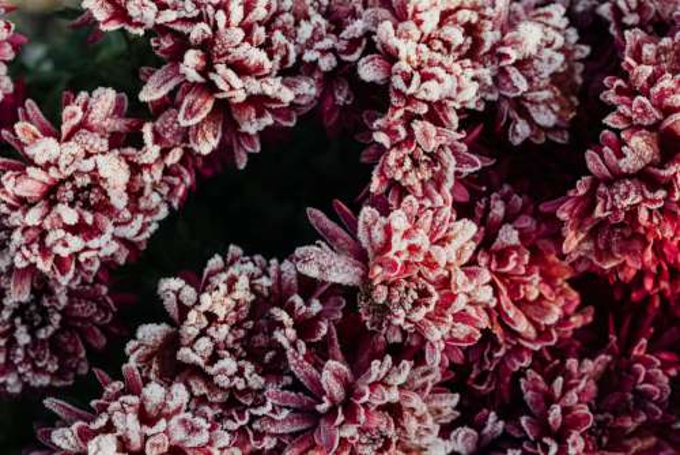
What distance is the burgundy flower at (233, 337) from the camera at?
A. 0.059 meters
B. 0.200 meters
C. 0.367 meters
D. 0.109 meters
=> C
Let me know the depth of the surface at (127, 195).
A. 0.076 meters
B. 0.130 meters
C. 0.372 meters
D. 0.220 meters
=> C
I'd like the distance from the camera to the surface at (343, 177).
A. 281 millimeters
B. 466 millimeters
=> B
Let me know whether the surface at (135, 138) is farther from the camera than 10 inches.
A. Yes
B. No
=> A
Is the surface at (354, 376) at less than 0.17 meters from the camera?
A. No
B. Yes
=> A
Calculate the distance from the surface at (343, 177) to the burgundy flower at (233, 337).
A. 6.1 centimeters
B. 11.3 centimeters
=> B
